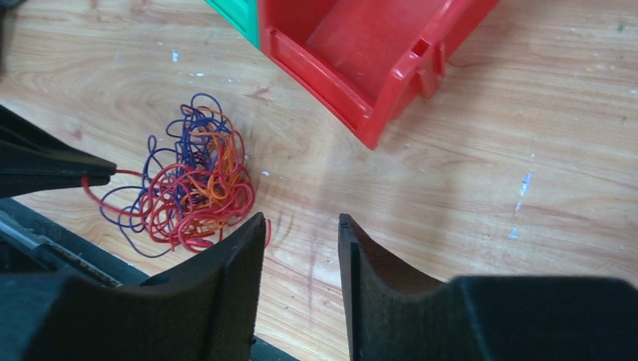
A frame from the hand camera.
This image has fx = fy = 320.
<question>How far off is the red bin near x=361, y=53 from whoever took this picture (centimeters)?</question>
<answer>approximately 24.6 cm</answer>
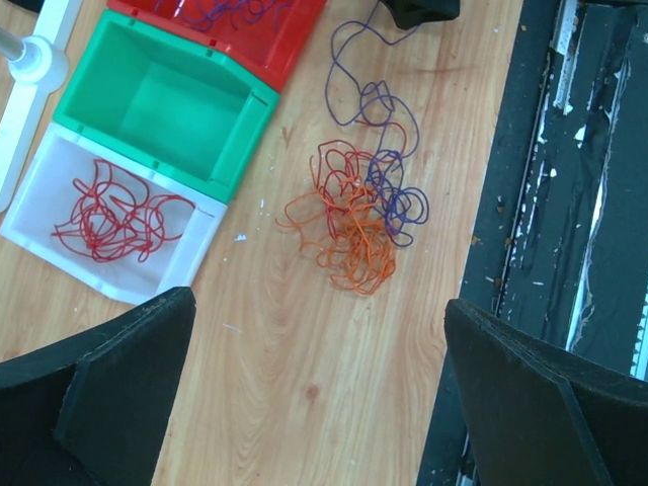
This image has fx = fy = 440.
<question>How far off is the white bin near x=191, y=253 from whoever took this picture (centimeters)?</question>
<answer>approximately 42.4 cm</answer>
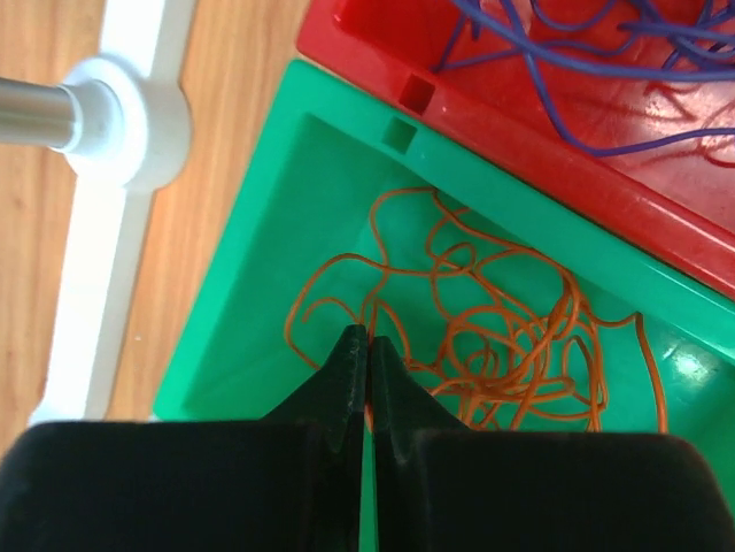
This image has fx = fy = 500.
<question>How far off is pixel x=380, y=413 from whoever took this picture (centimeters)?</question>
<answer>approximately 8.6 cm</answer>
